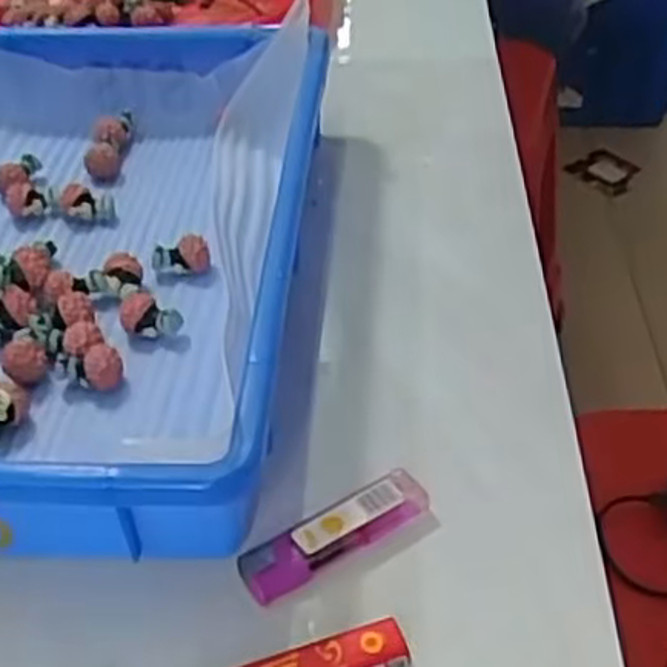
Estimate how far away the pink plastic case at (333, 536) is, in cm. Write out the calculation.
Endpoints: (245, 585), (422, 487)
True span ~ 7.9 cm
Span in the image = sqrt((422 - 245)**2 + (585 - 487)**2) = 202 px
Focal length ~ 1040 px
Depth = focal length * true span / span in the image = 1040 * 7.9 / 202 = 40.7 cm
